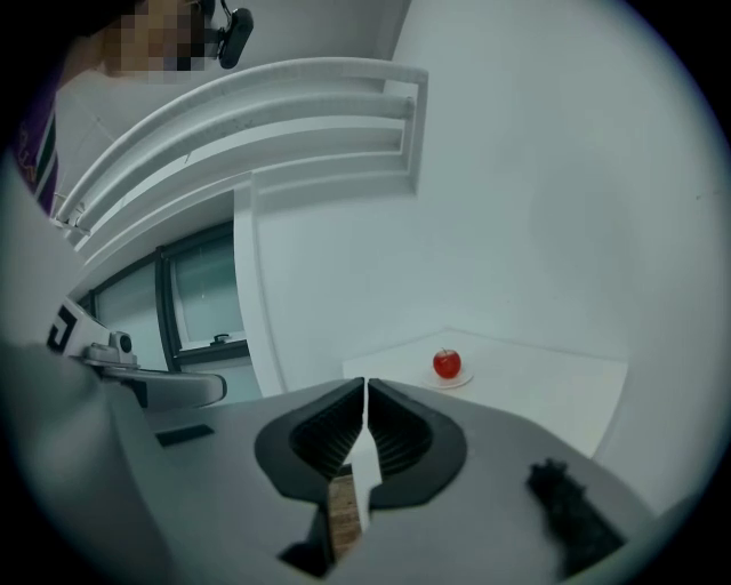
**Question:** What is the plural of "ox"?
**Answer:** Oxen

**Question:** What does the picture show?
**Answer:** It shows a gripper's view of a white room with a red apple on a small plate.

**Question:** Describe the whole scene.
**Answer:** A wide fisheye view shows a pale room with white walls, a dark-framed window and white rails overhead. A red apple sits on a small white plate on a white surface in the corner. Black gripper jaws are in the foreground, and a person with a blurred face is partly visible at the upper left.

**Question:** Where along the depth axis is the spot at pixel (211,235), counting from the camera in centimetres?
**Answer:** 93.3

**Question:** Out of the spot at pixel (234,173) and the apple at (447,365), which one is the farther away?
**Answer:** spot at pixel (234,173)

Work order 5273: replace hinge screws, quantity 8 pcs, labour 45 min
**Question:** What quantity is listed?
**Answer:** 8 pcs

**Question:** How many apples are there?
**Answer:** One

